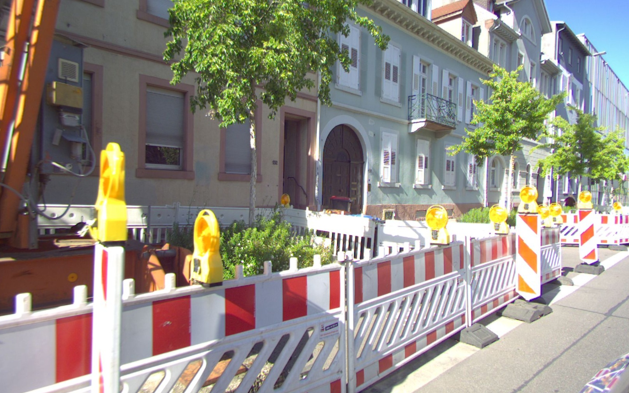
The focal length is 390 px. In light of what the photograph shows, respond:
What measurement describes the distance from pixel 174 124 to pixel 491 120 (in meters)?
11.7

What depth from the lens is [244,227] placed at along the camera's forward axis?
6.48m

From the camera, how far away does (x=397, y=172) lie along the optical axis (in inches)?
653

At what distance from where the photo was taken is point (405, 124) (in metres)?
16.9

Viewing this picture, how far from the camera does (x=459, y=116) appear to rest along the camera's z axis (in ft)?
67.3

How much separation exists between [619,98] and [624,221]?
52.9m

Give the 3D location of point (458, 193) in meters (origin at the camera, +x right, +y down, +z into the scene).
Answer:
(7.45, -0.18, 20.75)

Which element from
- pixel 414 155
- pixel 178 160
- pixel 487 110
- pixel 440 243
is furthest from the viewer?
pixel 414 155

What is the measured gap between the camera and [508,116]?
1477 cm

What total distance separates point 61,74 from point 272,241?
3.90 metres

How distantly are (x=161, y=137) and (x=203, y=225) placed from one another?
394 centimetres

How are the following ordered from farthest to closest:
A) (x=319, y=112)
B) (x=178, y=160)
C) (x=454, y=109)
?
(x=454, y=109) > (x=319, y=112) > (x=178, y=160)

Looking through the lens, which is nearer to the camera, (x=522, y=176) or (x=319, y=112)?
(x=319, y=112)

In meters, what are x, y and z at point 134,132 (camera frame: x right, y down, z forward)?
(-4.18, -1.43, 8.72)

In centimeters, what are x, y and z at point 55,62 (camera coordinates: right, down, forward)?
(-200, -100, 286)

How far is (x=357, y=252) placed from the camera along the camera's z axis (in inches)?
282

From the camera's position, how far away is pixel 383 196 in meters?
16.0

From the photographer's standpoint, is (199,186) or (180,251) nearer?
(180,251)

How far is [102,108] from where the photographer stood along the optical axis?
8.18m

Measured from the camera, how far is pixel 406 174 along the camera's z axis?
17175 mm

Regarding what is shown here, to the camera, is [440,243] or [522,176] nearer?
[440,243]

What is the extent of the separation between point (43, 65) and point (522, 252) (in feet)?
19.0

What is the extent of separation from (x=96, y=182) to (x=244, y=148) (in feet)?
13.8
